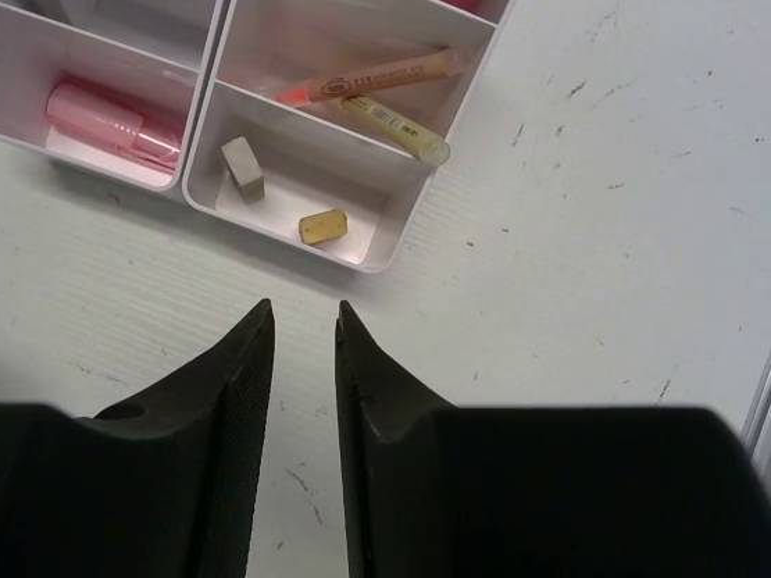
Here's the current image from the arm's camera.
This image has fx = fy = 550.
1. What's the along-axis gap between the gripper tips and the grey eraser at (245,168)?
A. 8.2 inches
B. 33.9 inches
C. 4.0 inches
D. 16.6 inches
C
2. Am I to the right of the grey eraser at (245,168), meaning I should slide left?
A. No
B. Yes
B
